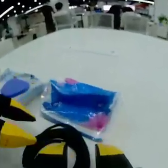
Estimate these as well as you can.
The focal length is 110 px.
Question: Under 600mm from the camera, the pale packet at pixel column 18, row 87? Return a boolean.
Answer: True

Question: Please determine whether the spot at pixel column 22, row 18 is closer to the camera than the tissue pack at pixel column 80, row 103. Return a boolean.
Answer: False

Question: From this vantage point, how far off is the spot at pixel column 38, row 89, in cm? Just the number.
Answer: 23.4

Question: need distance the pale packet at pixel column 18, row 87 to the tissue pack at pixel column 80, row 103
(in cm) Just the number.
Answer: 18.7

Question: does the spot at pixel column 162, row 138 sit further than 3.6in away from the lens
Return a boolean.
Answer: True

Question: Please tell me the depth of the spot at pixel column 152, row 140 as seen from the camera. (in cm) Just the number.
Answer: 13.2

